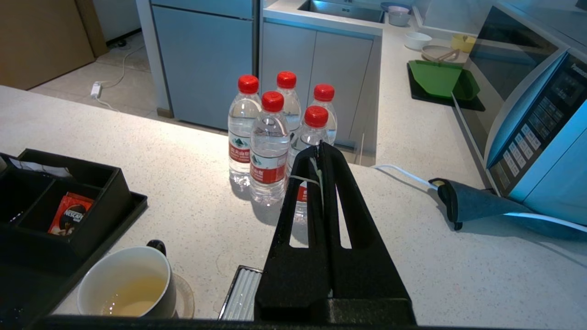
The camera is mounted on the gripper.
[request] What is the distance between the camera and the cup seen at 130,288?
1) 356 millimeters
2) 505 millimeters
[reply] 1
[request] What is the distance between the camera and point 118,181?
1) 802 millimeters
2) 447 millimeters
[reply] 2
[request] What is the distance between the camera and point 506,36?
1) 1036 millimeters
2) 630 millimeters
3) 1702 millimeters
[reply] 2
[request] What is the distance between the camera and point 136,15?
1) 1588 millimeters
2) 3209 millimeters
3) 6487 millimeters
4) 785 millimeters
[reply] 2
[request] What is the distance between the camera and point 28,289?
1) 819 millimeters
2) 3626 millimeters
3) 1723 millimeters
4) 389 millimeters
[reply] 4
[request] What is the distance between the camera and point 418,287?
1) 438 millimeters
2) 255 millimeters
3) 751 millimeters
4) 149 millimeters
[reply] 1
